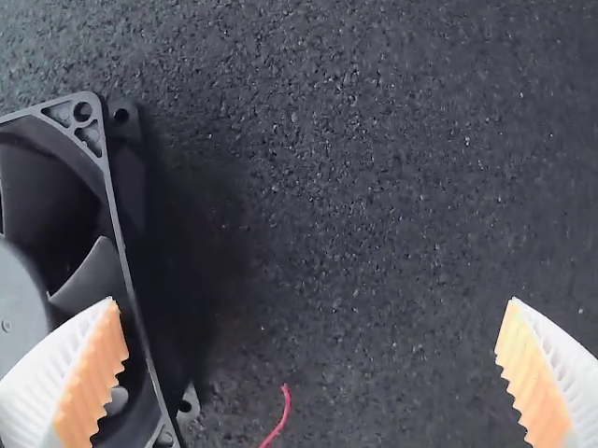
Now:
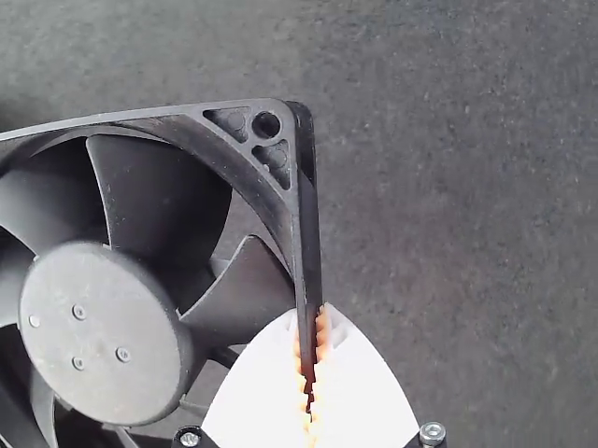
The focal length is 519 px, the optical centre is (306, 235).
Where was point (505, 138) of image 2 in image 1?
[365, 152]
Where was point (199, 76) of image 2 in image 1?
out of view
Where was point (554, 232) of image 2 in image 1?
[469, 286]
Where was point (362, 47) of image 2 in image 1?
[117, 52]
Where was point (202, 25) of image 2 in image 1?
out of view
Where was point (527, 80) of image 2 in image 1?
[396, 48]
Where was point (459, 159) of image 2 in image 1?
[289, 200]
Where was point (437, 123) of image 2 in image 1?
[245, 149]
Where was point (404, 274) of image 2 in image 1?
[235, 385]
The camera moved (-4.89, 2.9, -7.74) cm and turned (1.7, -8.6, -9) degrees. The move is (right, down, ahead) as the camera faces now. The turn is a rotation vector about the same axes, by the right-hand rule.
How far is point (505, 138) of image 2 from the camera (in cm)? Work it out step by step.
Match in image 1: (365, 152)
Lens distortion: too large to triangulate
Depth ≈ 20.8 cm
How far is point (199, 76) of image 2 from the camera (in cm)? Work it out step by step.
Match in image 1: out of view, so can't triangulate
Depth ≈ 22.0 cm
